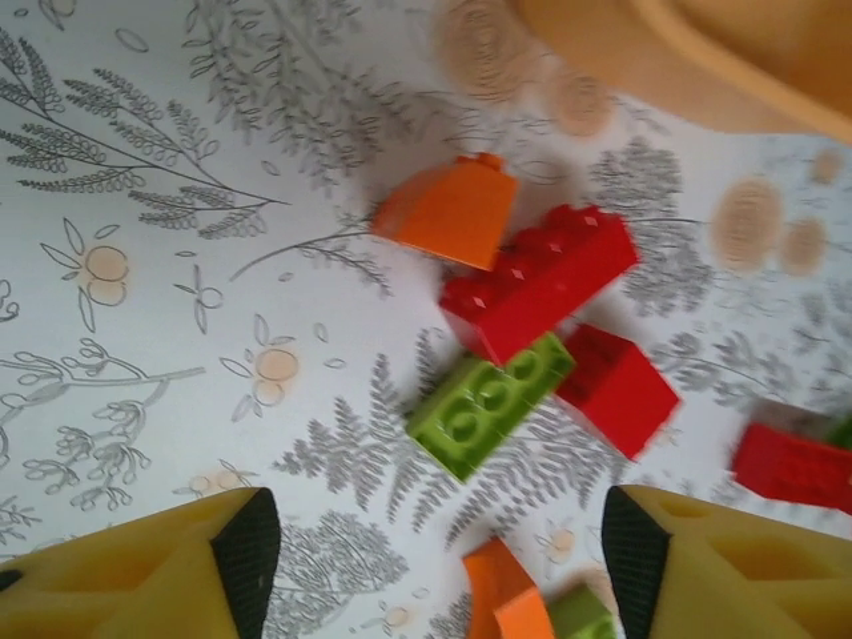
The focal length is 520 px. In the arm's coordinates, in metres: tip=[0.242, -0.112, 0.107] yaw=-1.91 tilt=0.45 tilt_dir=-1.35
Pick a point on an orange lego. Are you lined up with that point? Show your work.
Orange lego: at (450, 209)
Where the gripper would land: (333, 365)
Error right in the image ~ 0.030 m
Error up in the image ~ 0.053 m
Image right, in the arm's axes = (cos(yaw), sin(yaw)) = (cos(-1.91), sin(-1.91)) = (-0.333, -0.943)
Image up, in the arm's axes = (-sin(yaw), cos(yaw)) = (0.943, -0.333)
Move = error right * image right + error up * image up = 0.030 * (-0.333, -0.943) + 0.053 * (0.943, -0.333) = (0.040, -0.046) m
Target = tip + move = (0.242, -0.112) + (0.040, -0.046) = (0.282, -0.158) m
Length of the move = sqrt(0.040**2 + (-0.046)**2) = 0.061 m
Lined up (within 0.02 m)? 0.061 >= 0.02, so no
